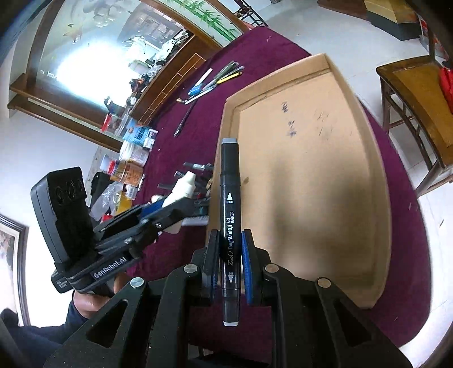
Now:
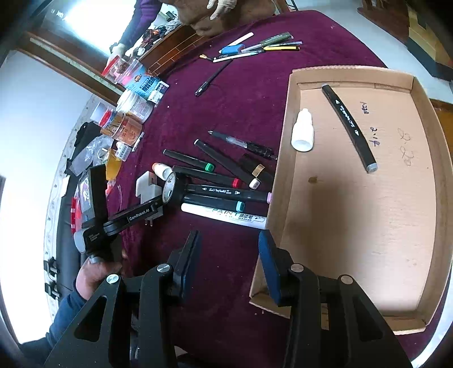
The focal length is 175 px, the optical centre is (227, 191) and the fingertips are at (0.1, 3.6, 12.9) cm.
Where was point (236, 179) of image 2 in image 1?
[199, 192]
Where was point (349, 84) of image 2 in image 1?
[273, 91]
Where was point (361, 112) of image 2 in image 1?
[282, 112]
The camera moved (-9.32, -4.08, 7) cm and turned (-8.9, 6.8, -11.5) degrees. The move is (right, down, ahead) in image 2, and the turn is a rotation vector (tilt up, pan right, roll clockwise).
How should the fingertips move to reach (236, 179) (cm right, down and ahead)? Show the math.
Match in image 1: (199, 192)
Lens distortion: small
Without the rotation = (199, 192) rotated by (8.9, -6.8, 11.5) degrees = (180, 156)
Parallax in x = 180 - 236 = -56 px
Pixels from centre = 180 - 227 = -47 px
Depth = (focal length · move right - pixels from centre · move ahead) / parallax = (175 · (-9.32) - (-47) · 7) / (-56) = (-1631 - (-329)) / (-56) = -1302 / (-56) = 23.2 cm
Right of the camera = (x - centre x) · depth / focal length = (236 - 227) · 23.2 / 175 = 1.2 cm
Down from the camera = (y - centre y) · depth / focal length = (179 - 191) · 23.2 / 175 = -1.6 cm
Offset = (right, down, depth) - fingertips = (1.2, -1.6, 23.2) - (0.1, 3.6, 12.9) = (1.1, -5.2, 10.3) cm
Between the fingers? no
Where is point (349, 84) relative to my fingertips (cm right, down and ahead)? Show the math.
Match in image 1: (273, 91)
Lens distortion: too large to triangulate
Estimated depth ≈ 17.1 cm
Right of the camera ≈ 17.7 cm
Down from the camera ≈ -15.7 cm
Offset = (right, down, depth) - fingertips = (17.7, -15.7, 17.1) - (0.1, 3.6, 12.9) = (17.6, -19.3, 4.2) cm
Between the fingers? no
